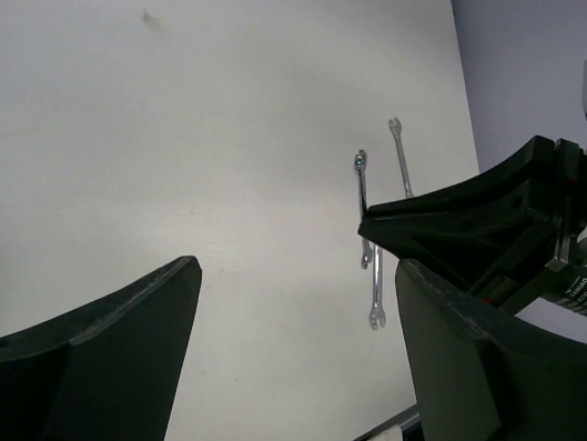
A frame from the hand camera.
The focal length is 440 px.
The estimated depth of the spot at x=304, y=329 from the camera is 18.0 inches.
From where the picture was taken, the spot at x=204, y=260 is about 15.5 inches away.
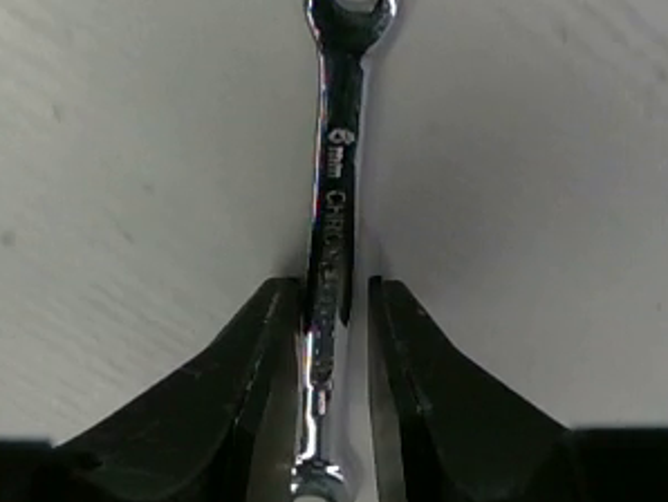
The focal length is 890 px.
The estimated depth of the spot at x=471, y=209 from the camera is 5.6 inches.
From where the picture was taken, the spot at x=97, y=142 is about 5.3 inches away.
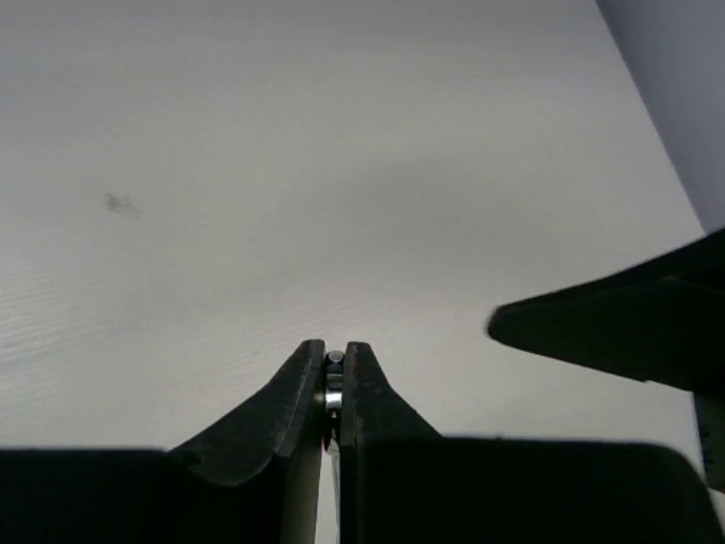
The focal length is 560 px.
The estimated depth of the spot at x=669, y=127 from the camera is 28.6 inches.
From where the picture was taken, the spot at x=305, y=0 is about 19.7 inches away.
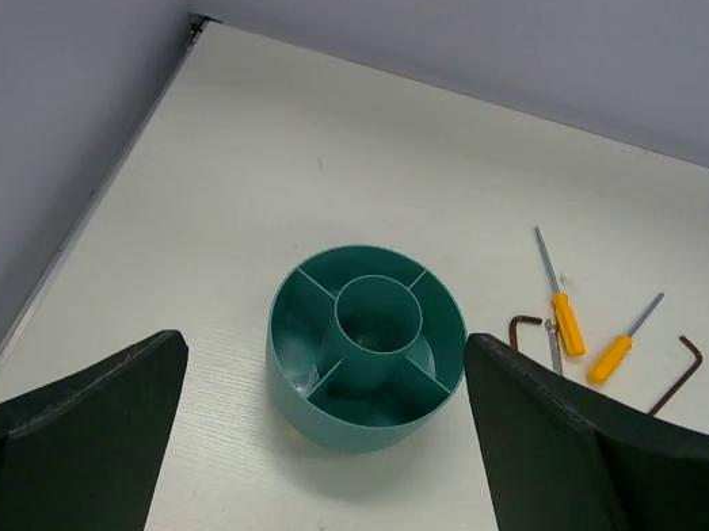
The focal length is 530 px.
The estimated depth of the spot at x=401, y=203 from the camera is 22.9 inches.
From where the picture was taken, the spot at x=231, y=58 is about 26.0 inches away.
